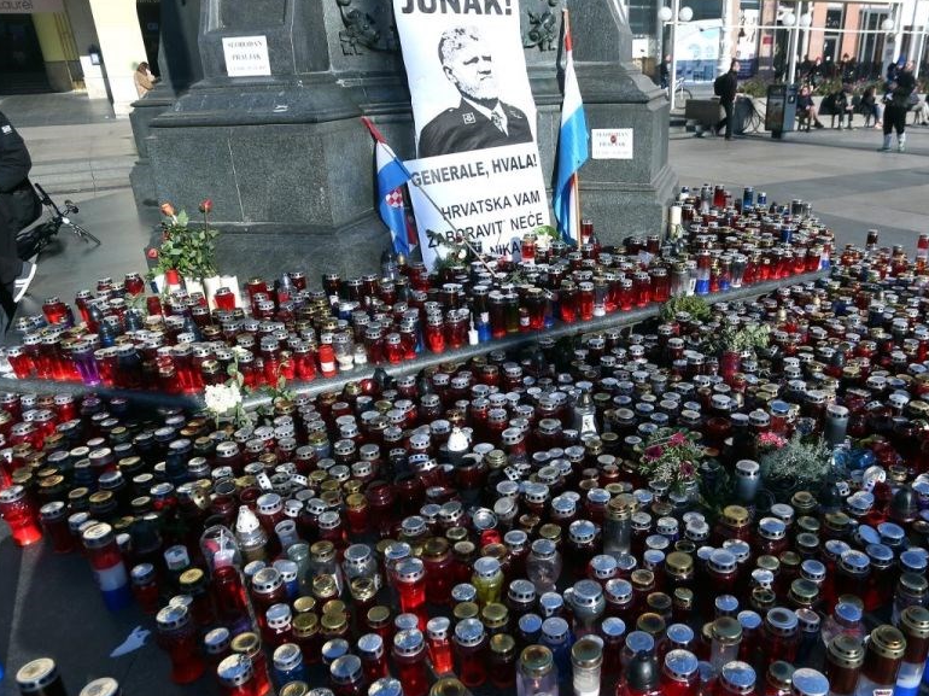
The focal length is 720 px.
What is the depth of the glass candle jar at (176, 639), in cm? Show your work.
Edges: (167, 605), (192, 683)
True span ≈ 32.7 cm
Span in the image = √((192 − 167)² + (683 − 605)²) = 82 px
Distance from the camera = focal length × true span / span in the image = 720 × 32.7 / 82 = 287.1 cm
